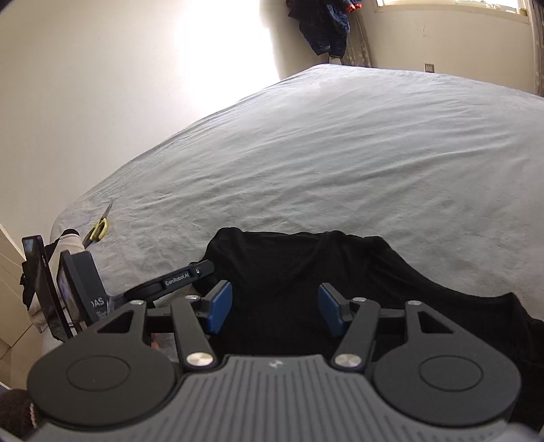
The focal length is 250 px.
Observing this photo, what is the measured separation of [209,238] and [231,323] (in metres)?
0.175

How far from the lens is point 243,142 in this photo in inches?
26.66

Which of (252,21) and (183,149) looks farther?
(252,21)

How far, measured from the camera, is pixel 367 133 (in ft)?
1.688

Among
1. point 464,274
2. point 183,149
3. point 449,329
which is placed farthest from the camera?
point 183,149

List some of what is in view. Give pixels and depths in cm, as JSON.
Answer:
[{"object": "T-shirt", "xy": [340, 272], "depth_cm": 26.2}]

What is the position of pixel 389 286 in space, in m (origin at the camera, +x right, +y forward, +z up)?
(0.117, 0.235, -0.062)

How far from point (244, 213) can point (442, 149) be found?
39.5 centimetres

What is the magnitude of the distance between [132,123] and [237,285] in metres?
1.566

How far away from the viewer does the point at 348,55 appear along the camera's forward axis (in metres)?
1.894

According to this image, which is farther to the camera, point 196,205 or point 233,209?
point 196,205

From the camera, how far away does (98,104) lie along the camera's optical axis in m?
1.154

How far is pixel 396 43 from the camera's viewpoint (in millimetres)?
1617

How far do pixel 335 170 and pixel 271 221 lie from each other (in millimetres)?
156

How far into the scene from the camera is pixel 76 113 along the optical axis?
1078 mm

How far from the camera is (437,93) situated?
2.078 feet

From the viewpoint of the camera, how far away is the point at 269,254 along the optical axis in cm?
31.7

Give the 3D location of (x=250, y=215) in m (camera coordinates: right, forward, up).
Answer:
(-0.039, 0.407, 0.016)
